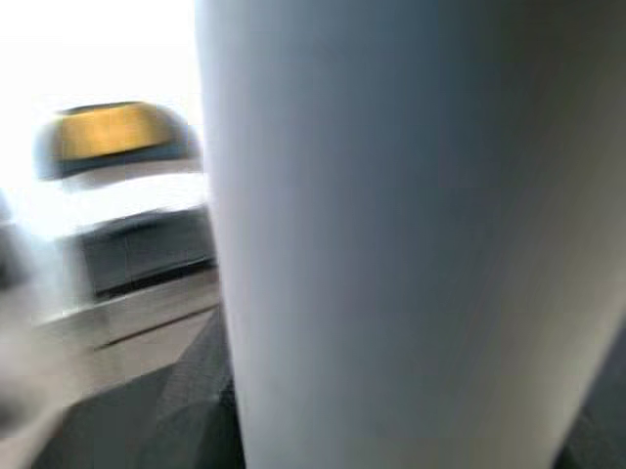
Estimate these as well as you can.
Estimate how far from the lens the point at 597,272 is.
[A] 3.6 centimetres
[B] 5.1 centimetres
B
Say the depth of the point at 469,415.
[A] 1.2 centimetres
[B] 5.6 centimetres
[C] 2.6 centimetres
B
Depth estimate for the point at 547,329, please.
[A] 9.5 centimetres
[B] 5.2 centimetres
B
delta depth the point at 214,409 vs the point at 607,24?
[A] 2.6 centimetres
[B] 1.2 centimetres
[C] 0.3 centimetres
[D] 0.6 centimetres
A
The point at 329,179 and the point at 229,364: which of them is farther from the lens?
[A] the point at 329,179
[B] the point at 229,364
B
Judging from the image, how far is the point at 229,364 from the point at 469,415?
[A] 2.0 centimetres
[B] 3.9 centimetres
B
